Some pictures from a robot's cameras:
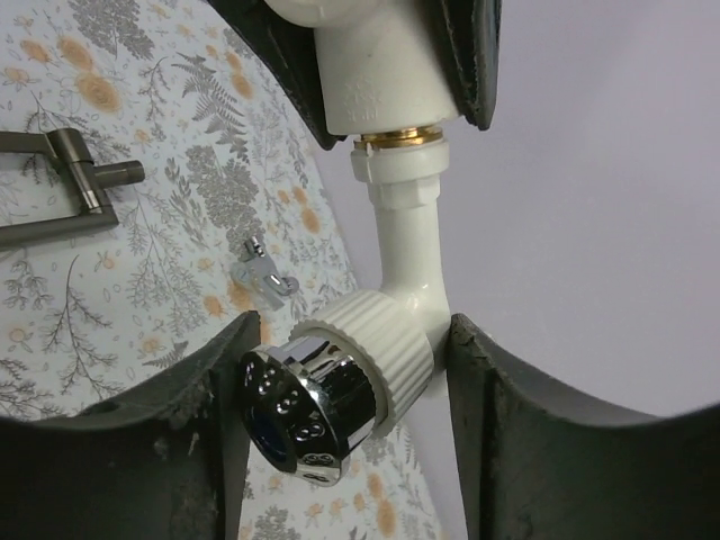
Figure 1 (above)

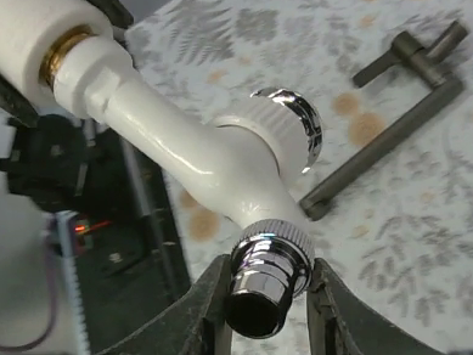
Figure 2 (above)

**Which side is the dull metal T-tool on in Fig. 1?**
left

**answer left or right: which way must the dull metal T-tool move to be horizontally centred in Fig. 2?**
left

